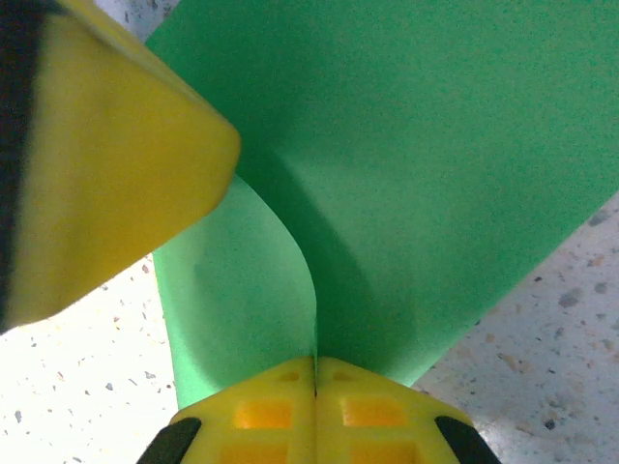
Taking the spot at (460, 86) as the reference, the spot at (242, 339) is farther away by 2.3 centimetres.
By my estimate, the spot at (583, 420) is 7.7 centimetres from the camera.
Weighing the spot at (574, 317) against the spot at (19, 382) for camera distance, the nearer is the spot at (574, 317).
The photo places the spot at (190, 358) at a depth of 10.3 centimetres.
